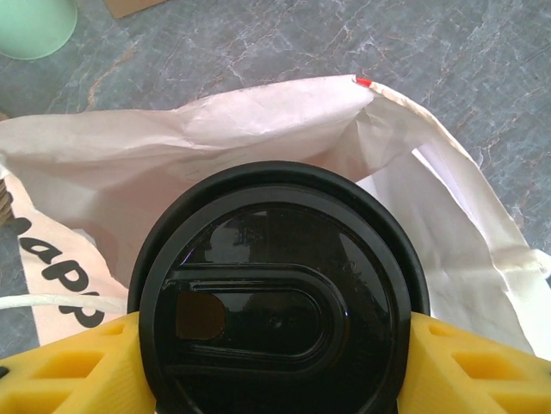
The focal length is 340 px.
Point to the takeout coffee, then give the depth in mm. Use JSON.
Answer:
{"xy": [275, 293], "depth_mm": 88}

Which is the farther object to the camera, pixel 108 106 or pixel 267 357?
pixel 108 106

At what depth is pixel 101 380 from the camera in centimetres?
6.5

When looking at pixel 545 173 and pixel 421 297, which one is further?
pixel 545 173

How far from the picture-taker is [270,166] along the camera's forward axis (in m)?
0.095

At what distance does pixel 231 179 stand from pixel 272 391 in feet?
0.185

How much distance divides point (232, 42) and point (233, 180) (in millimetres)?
340

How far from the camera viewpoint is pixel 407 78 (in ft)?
1.225

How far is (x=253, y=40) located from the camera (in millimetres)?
382

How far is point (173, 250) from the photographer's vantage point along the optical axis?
3.40 inches

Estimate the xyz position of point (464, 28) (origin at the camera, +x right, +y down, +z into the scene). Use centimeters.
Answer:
(22.2, -20.5, 38.4)

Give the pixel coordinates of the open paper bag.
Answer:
[258,129]

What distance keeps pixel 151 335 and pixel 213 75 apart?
34.3 cm

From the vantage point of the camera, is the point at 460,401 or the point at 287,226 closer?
the point at 460,401

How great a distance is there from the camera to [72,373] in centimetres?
6.2

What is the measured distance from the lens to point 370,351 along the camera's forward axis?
0.279 feet

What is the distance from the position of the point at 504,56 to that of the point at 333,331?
1.419ft

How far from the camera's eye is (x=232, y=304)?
8.8 centimetres

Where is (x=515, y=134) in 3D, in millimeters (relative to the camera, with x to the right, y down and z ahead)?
(263, -78, 361)
